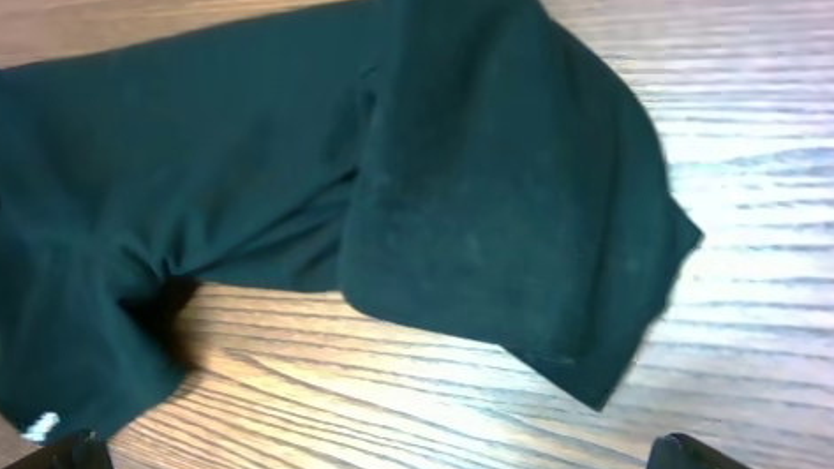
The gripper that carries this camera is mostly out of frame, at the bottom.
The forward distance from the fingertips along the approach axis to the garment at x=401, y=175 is 160 millimetres.
